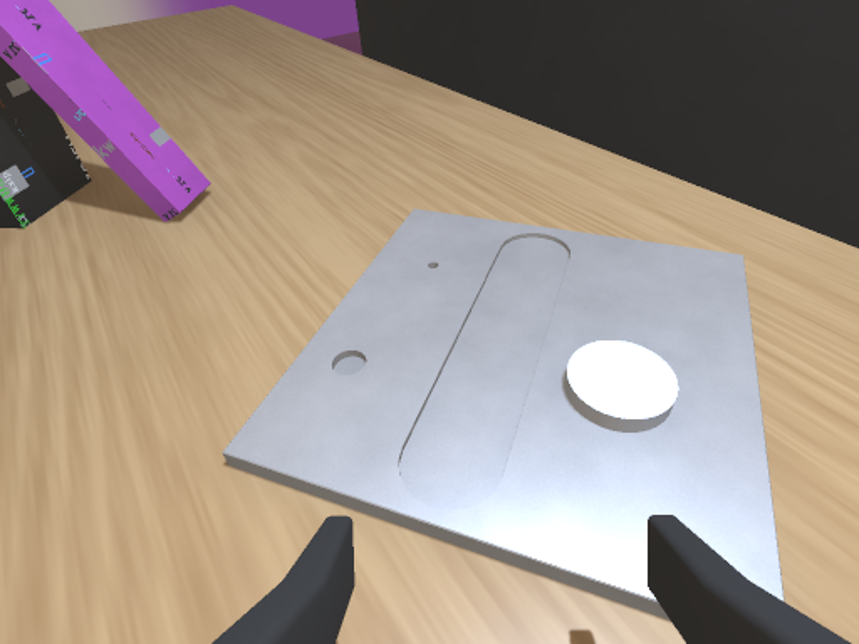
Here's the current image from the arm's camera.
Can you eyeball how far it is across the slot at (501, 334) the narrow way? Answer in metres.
0.04
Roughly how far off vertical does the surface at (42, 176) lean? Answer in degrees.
0
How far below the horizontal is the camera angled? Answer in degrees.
42
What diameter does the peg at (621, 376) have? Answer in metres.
0.05
